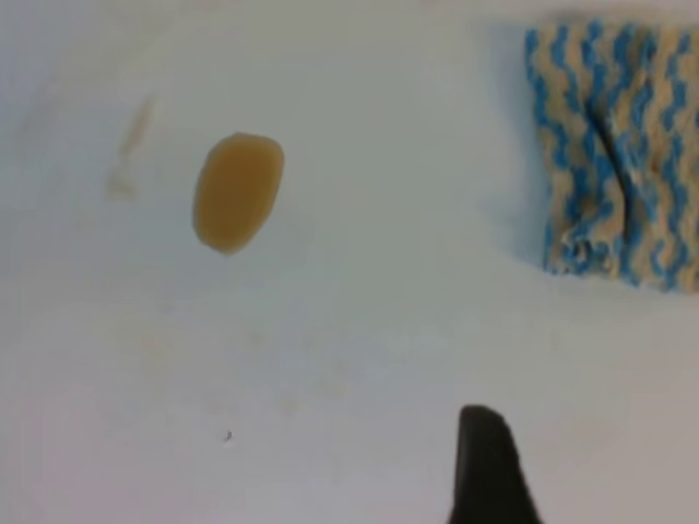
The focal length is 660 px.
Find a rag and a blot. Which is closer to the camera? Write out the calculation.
Rag: at (614, 147), depth ≈ 28.6 cm
Blot: at (237, 191), depth ≈ 35.2 cm
Compare the depths: 28.6 < 35.2
Answer: rag
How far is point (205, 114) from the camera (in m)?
0.362
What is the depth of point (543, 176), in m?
0.301
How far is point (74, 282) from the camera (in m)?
0.380
